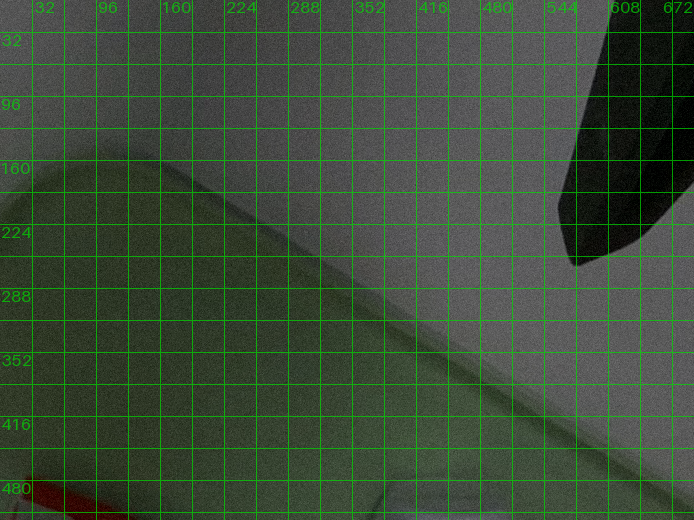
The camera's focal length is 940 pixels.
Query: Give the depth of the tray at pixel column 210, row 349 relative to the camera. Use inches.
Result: 11.4 inches
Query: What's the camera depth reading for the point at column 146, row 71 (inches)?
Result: 10.9 inches
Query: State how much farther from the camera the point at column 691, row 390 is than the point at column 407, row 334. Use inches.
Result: 1.8 inches
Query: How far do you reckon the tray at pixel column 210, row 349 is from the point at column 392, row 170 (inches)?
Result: 3.2 inches
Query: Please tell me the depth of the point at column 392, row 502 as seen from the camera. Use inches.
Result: 11.6 inches
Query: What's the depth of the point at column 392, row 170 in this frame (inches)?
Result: 11.9 inches
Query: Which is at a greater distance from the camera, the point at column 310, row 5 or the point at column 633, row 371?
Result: the point at column 633, row 371
